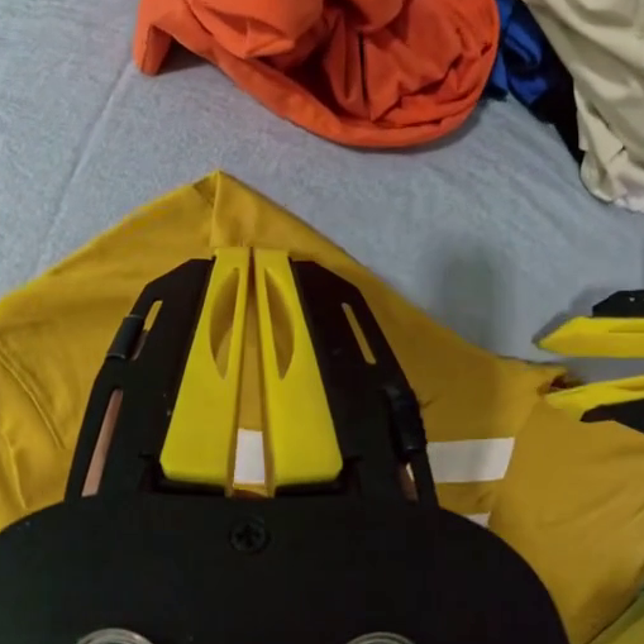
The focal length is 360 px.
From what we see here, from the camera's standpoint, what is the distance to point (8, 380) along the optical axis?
0.537 ft

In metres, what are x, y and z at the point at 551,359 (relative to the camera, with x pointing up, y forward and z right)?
(-0.042, 0.302, 0.213)

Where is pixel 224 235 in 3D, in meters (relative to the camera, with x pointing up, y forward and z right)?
(0.051, 0.204, -0.058)

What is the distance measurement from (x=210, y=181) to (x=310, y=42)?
119 mm

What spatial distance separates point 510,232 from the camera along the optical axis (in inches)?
11.73

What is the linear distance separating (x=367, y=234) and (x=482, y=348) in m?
0.131

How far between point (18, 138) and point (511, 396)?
16.92 inches

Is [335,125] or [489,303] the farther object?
[489,303]

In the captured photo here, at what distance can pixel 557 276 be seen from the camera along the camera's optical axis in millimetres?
315

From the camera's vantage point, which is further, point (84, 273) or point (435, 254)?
point (435, 254)

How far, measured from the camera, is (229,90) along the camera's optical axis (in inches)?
8.96

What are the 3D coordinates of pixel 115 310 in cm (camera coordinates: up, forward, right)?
(0.4, 18.6, -12.0)

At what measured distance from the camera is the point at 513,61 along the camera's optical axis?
0.888 ft

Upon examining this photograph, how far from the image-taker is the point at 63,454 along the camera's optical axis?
175mm

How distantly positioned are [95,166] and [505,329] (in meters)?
0.343

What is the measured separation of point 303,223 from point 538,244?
0.238m

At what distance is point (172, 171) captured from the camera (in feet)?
0.697

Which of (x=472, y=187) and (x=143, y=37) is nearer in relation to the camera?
(x=143, y=37)

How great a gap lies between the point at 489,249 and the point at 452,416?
5.51 inches

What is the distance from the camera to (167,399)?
0.072 meters

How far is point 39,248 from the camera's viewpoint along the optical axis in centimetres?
18.2
